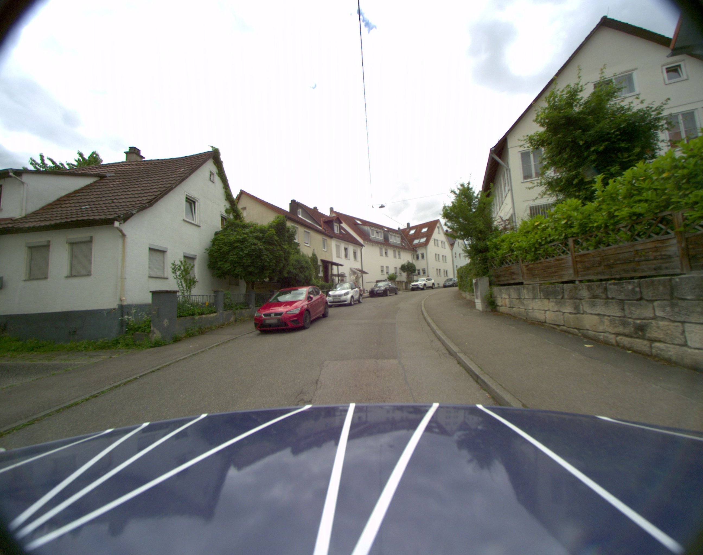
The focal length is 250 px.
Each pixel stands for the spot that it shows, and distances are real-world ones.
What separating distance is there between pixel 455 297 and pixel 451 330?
8.64 m

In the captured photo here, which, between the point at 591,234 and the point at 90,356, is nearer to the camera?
the point at 591,234

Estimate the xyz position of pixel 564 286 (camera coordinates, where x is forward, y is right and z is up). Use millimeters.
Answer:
(5368, 4605, -136)

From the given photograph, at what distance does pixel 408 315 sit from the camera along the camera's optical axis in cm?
1072

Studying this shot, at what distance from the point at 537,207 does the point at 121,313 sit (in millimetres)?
17980

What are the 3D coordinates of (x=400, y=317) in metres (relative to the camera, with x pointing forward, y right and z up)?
(10.21, 1.95, -1.54)

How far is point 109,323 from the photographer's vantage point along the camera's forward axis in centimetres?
737

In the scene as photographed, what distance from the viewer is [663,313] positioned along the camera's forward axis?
10.4 ft

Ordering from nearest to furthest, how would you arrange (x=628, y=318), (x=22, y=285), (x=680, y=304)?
(x=680, y=304) < (x=628, y=318) < (x=22, y=285)

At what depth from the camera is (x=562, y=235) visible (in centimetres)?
524

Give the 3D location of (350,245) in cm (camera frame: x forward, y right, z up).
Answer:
(2743, -22, 390)

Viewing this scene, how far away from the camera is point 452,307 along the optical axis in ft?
35.3

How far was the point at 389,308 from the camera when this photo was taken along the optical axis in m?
13.4

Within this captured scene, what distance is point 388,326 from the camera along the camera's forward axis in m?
8.44

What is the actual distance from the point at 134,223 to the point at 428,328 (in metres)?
10.2

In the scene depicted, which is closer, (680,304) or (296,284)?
(680,304)

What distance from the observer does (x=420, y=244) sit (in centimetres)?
4341

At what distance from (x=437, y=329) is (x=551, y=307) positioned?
8.72 feet

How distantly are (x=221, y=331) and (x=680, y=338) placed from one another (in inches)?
440

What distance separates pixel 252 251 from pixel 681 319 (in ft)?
38.6

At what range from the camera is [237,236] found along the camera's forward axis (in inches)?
456

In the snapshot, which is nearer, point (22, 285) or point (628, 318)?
point (628, 318)

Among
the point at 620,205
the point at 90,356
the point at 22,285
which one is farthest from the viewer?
the point at 22,285
